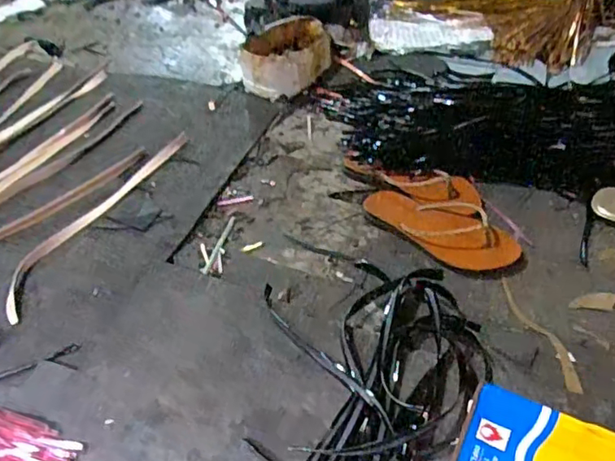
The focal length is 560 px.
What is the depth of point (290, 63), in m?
1.088
